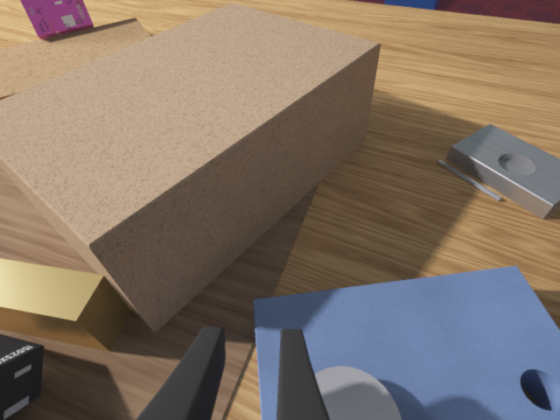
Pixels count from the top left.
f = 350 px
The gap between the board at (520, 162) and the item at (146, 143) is 5.5 centimetres.
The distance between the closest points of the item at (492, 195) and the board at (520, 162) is 0.5 centimetres.
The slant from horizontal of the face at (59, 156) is 0 deg.
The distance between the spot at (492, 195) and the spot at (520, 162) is 3.3 centimetres.
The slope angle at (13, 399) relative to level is 90 deg.
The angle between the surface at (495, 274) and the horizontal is 1 deg.
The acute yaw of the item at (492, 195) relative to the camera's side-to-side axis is 54 deg.
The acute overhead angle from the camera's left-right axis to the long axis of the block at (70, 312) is 11 deg.
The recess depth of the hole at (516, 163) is 0.4 centimetres.
